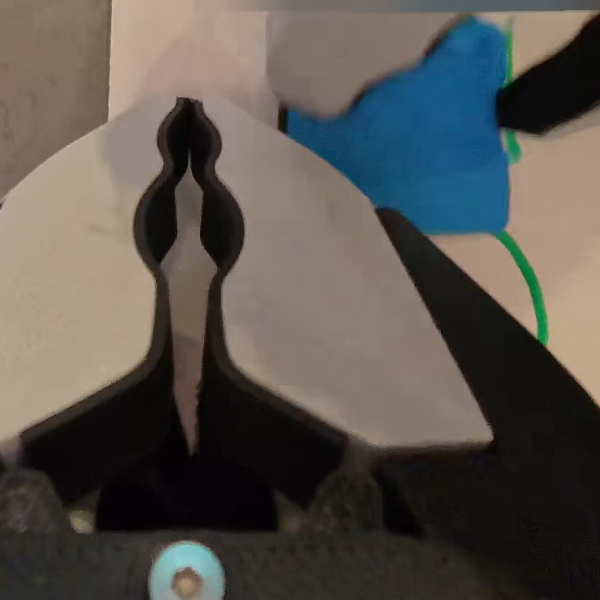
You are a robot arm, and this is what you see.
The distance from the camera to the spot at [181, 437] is 14.5 centimeters.
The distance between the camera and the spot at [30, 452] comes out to 6.4 centimeters.
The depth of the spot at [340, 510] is 6.4 centimeters.
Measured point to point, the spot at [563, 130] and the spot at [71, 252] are 10.3 centimeters apart.
